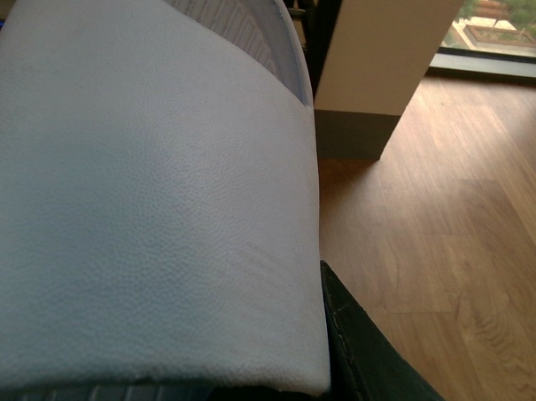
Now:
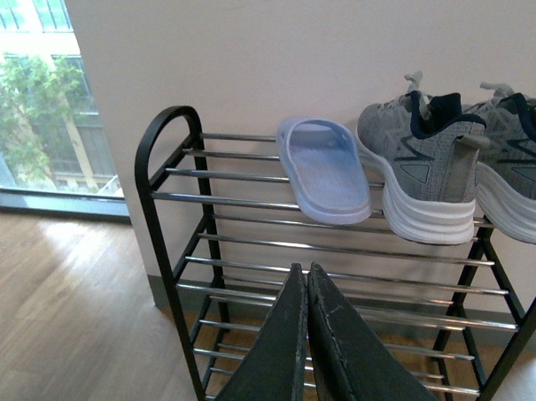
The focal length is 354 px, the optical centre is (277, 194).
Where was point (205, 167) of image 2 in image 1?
out of view
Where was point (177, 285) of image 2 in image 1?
out of view
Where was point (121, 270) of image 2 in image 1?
out of view
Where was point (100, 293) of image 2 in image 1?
out of view
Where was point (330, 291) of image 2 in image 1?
on the gripper
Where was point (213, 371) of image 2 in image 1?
hidden
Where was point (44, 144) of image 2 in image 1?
out of view
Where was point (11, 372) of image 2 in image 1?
out of view
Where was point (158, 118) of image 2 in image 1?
out of view
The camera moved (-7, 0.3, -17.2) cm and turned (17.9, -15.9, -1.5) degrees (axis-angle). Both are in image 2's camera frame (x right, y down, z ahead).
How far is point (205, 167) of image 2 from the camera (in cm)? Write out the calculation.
In image 1: out of view, so can't triangulate
Depth by eye ≈ 59.5 cm
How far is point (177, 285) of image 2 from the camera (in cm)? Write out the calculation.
In image 1: out of view, so can't triangulate
Depth by eye ≈ 52.6 cm
